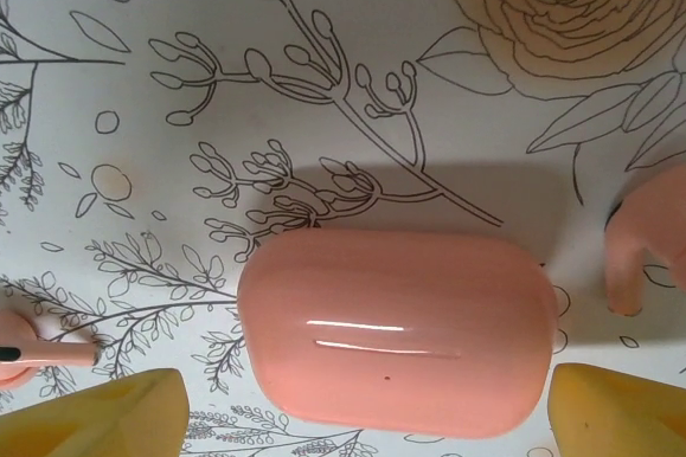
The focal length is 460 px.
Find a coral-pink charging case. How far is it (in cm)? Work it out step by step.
Location: (397, 330)
Endpoints: (242, 321), (552, 342)
Span in pixels = sqrt((552 - 242)**2 + (342 - 321)**2) = 311 px
Actual span ~ 5.7 cm
Depth = focal length * actual span / span in pixels = 460 * 5.7 / 311 = 8.4 cm
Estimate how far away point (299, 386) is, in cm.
9.2
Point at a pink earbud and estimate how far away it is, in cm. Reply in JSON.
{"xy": [12, 353], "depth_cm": 11.1}
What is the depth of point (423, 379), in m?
0.084
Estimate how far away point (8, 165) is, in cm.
10.0
